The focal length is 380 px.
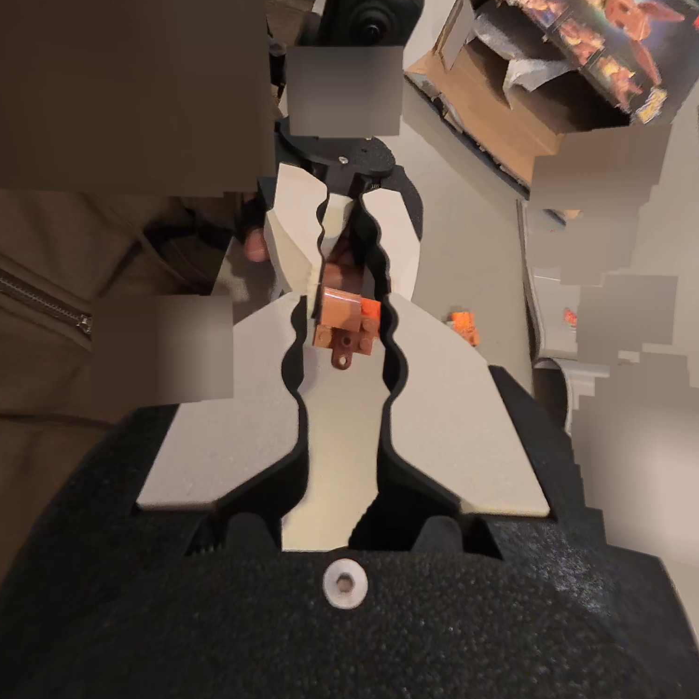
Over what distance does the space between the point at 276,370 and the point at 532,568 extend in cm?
6.2

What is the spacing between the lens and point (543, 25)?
0.363 m

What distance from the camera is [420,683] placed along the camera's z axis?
4.5cm

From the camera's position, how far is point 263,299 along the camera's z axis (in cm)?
32.8

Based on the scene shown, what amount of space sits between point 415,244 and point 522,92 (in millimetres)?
411

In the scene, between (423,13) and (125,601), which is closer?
(125,601)

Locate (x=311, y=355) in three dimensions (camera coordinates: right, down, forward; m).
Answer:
(-0.034, 0.003, 0.331)

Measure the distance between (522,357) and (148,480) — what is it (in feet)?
1.260

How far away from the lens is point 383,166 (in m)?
0.217

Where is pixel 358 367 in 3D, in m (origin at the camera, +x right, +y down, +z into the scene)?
(0.008, 0.014, 0.341)

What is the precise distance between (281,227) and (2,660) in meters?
0.149

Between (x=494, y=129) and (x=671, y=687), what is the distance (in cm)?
50.0

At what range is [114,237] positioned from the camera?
253 mm

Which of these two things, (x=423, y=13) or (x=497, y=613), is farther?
(x=423, y=13)

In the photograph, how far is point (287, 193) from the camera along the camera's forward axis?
7.06 inches

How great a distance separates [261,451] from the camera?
0.073 meters

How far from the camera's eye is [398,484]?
7.4 centimetres

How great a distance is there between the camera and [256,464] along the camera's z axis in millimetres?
71

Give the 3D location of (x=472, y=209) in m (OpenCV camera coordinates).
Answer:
(0.135, -0.157, 0.402)

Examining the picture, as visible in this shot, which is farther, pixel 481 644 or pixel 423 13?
pixel 423 13

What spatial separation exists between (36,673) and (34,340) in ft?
0.756
